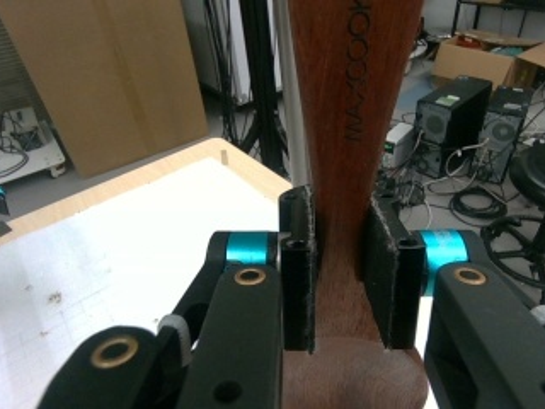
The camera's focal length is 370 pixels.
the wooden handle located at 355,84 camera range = 6.8 cm.
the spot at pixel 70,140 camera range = 186.2 cm.
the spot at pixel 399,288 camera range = 7.5 cm.
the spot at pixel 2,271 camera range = 56.8 cm.
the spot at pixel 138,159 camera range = 207.4 cm.
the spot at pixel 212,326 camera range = 5.5 cm.
